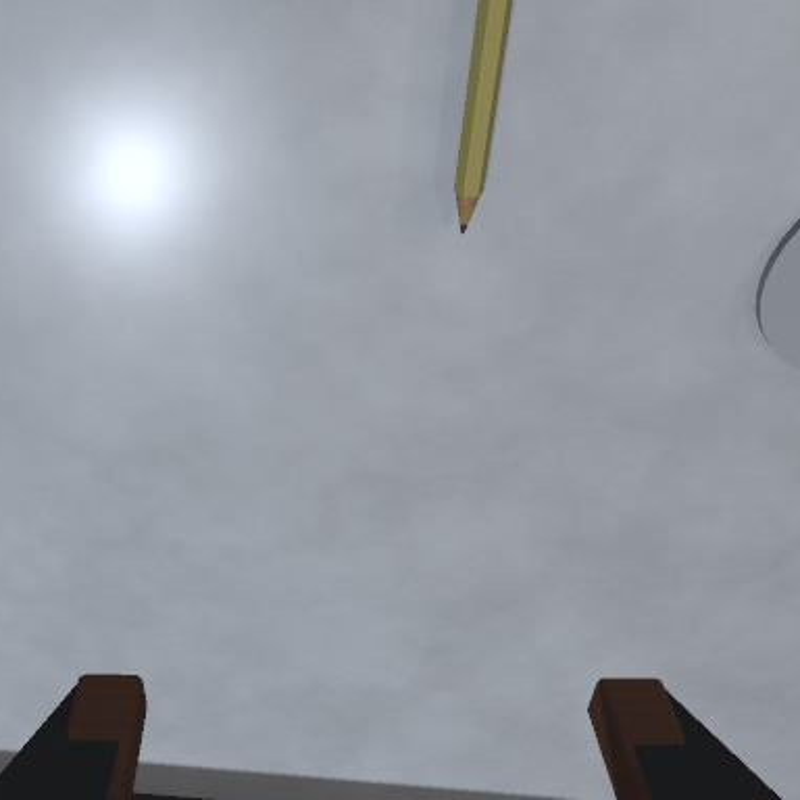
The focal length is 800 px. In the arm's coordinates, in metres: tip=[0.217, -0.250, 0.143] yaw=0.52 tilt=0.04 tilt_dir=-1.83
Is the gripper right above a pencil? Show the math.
Pencil: at (480, 103)
Going straight down, the gripper lands at: (340, 145)
Error right in the image: about 0.043 m
Error up in the image: about 0.017 m
Image right, in the arm's axes = (cos(yaw), sin(yaw)) = (cos(0.52), sin(0.52)) = (0.868, 0.497)
Image up, in the arm's axes = (-sin(yaw), cos(yaw)) = (-0.497, 0.868)
Move = error right * image right + error up * image up = 0.043 * (0.868, 0.497) + 0.017 * (-0.497, 0.868) = (0.029, 0.036) m
New position = tip + move = (0.217, -0.250) + (0.029, 0.036) = (0.246, -0.214) m
Distance to move = sqrt(0.029^2 + 0.036^2) = 0.046 m
Lined up (within 0.02 m)? 0.046 >= 0.02, so no
